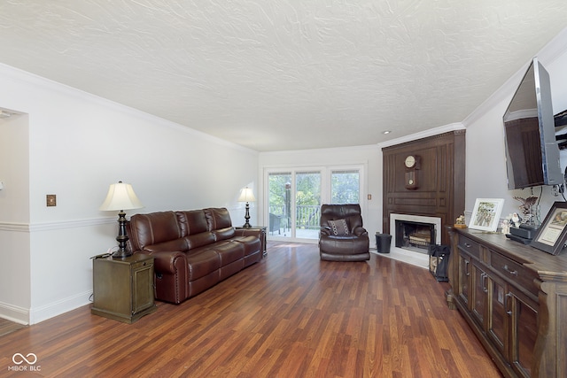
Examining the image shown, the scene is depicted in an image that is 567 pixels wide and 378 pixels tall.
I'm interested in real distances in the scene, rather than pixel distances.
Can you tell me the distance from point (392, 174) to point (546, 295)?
418 cm

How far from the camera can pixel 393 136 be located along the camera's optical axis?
15.7 ft

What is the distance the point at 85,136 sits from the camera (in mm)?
2820

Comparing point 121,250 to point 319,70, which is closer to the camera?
point 319,70

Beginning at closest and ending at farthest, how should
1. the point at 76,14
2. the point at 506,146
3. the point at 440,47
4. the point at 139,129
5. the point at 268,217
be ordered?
1. the point at 76,14
2. the point at 440,47
3. the point at 506,146
4. the point at 139,129
5. the point at 268,217

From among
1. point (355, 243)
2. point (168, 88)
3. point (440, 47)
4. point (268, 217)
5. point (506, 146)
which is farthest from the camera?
point (268, 217)

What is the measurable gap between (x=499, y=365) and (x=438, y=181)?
3.11 meters

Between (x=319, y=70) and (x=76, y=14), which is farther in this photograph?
(x=319, y=70)

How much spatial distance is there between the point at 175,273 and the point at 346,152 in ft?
14.7

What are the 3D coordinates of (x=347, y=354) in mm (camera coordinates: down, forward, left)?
(1290, 1936, -500)

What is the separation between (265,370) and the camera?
1763 mm

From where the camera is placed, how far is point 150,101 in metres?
2.99

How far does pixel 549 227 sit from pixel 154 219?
3.75m

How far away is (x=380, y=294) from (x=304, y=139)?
3103 millimetres

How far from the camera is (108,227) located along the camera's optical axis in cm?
309

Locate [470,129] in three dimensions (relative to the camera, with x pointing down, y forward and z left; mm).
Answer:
(-874, 3658, -2758)

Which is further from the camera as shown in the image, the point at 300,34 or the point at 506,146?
the point at 506,146

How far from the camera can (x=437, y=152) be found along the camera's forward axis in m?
4.27

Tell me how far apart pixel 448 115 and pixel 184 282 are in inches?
161

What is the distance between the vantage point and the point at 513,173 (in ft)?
6.86

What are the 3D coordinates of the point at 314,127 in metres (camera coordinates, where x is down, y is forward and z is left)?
(-1.02, 4.13, -0.51)

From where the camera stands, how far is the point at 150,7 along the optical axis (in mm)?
1457

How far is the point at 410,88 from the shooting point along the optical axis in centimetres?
259
